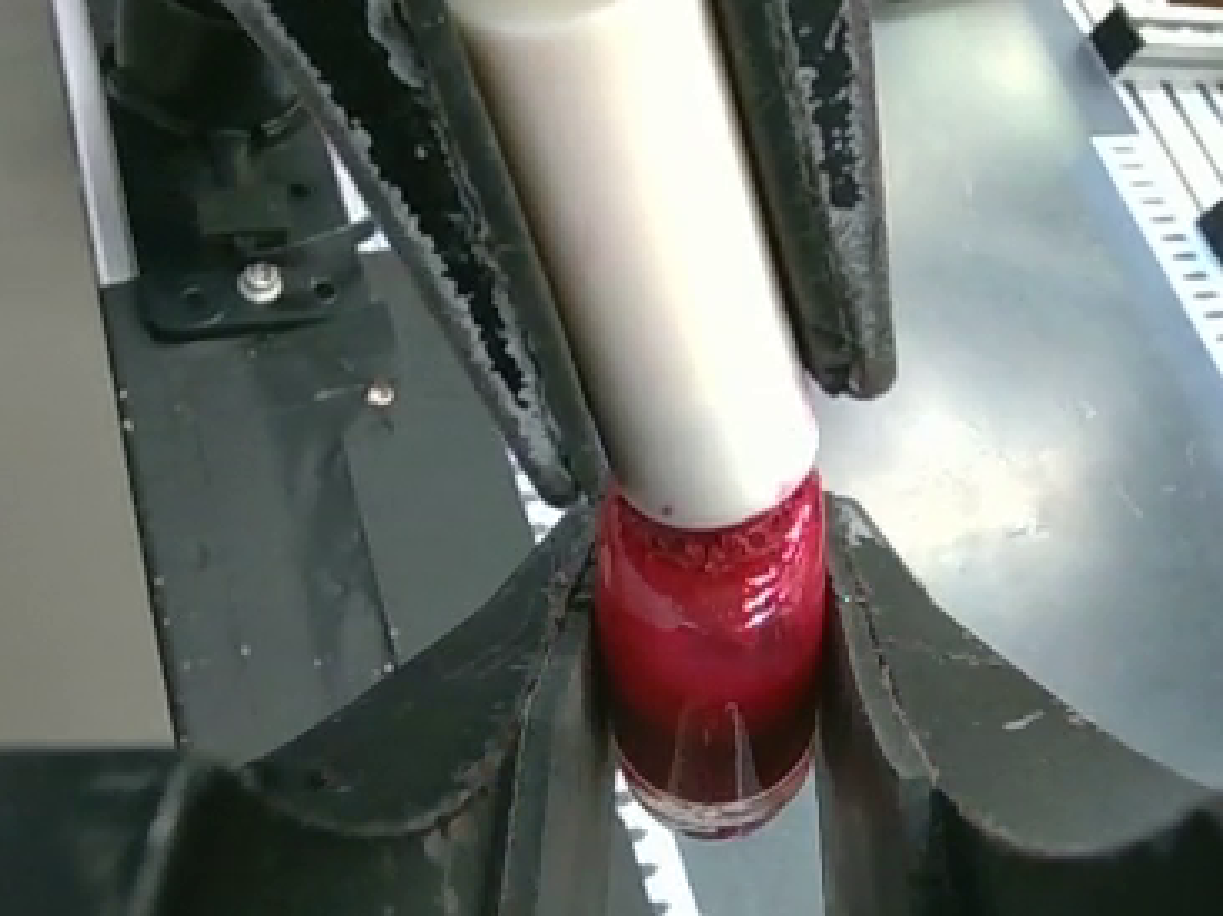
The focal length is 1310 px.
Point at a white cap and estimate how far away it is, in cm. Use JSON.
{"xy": [579, 8], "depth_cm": 6.9}
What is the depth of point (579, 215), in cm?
7.8
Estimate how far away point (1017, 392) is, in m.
0.546
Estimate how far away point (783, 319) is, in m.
0.091
